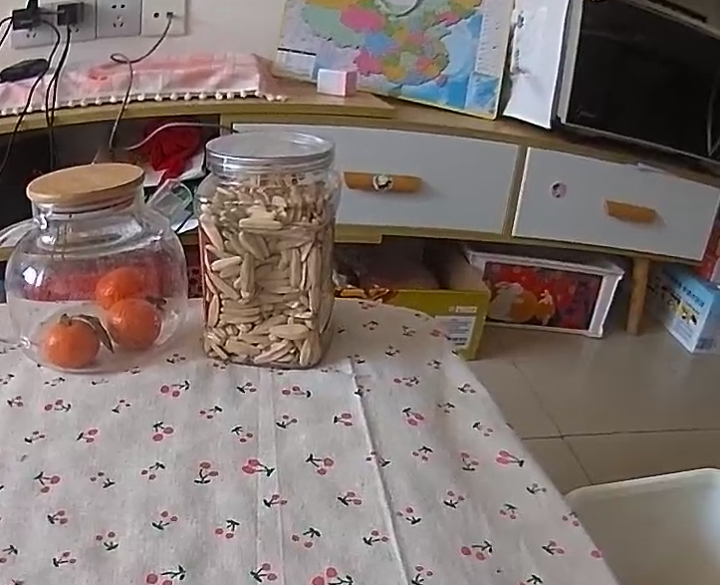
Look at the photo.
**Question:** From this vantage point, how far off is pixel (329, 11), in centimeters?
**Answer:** Around 108.4 cm.

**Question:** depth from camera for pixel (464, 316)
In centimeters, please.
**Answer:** It's roughly 105.2 cm from the lens.

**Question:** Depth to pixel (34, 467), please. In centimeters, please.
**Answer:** It's 30.9 cm away.

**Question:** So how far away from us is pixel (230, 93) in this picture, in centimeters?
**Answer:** It's about 91.1 cm away.

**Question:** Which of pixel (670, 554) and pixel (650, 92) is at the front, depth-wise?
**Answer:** Pixel (670, 554) is nearer the lens.

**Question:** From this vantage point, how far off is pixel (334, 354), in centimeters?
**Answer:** Estimated at 44.8 cm.

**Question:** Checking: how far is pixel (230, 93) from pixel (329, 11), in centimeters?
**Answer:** I'd say 31.7 cm.

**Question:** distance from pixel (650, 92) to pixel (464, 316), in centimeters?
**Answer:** About 53.7 cm.

